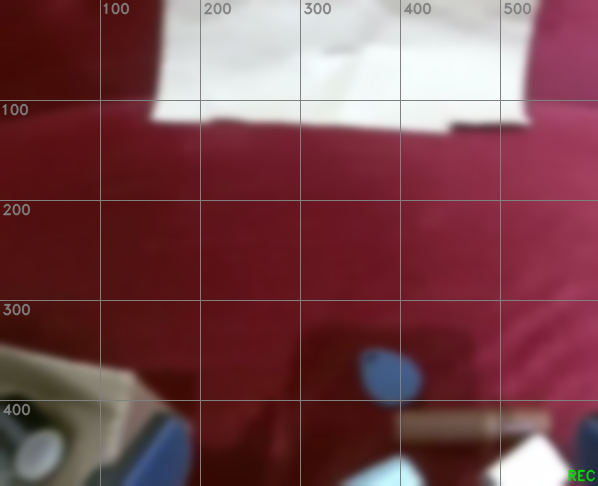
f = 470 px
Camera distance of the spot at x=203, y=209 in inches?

12.5 inches

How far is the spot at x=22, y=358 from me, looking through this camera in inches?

7.4 inches

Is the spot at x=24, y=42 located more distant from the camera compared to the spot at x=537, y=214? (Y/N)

Y

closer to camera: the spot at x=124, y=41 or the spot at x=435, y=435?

The spot at x=435, y=435

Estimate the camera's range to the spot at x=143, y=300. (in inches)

11.0 inches

